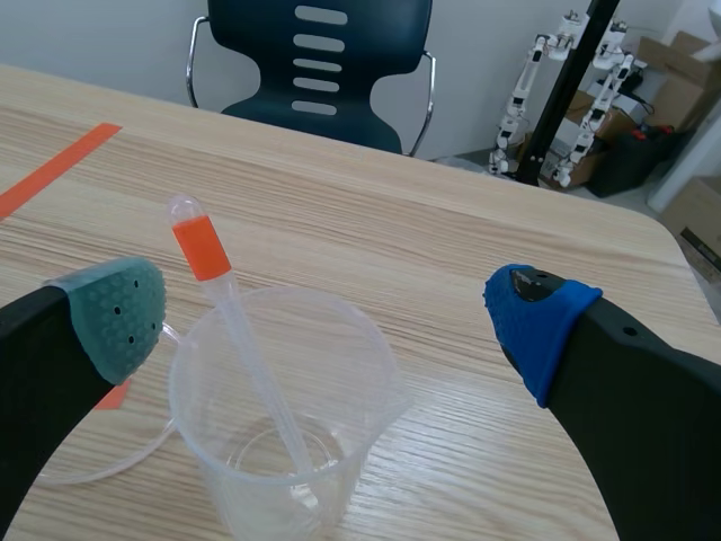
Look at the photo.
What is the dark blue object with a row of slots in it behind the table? It is a chair with metal armrests.
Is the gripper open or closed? The gripper is open, with its two fingers spread wide apart.
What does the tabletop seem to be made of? It seems to be made of light wood or a wood-look laminate.
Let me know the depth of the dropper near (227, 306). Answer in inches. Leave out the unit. 6.2
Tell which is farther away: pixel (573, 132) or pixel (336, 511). pixel (573, 132)
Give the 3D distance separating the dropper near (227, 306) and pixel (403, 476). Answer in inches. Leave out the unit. 5.3
